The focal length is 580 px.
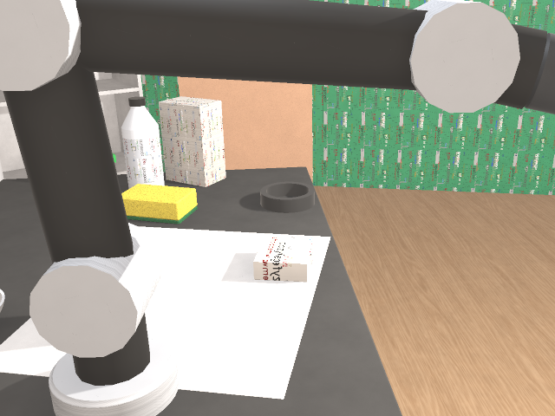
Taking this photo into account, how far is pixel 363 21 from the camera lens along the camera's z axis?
1.489ft

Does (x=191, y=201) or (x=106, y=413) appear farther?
(x=191, y=201)

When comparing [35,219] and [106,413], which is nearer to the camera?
[106,413]

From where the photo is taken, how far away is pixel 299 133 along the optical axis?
188.5 cm

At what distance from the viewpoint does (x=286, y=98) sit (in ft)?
6.05

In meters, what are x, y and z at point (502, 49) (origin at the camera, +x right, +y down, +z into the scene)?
(0.177, -0.125, 0.451)

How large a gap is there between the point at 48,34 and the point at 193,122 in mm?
691

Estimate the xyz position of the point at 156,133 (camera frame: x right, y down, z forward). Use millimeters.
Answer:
(-223, -138, 1091)

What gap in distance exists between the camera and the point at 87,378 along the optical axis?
0.52 metres

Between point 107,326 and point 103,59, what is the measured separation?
8.32 inches

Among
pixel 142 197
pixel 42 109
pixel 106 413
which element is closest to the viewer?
pixel 42 109

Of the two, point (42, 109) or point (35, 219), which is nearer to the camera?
point (42, 109)

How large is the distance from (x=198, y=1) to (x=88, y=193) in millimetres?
170

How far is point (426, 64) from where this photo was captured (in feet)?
1.50

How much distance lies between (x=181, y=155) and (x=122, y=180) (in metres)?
0.14

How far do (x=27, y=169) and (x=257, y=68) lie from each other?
19.6 centimetres

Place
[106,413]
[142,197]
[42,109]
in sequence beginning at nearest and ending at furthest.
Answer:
1. [42,109]
2. [106,413]
3. [142,197]

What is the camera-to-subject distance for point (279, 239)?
0.82 metres

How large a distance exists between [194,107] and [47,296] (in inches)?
25.84

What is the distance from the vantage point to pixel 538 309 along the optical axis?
2.07 m

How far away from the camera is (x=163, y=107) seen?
3.676 ft

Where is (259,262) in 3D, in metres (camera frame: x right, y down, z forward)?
(-0.023, 0.070, 0.760)

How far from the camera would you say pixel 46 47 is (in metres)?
0.41
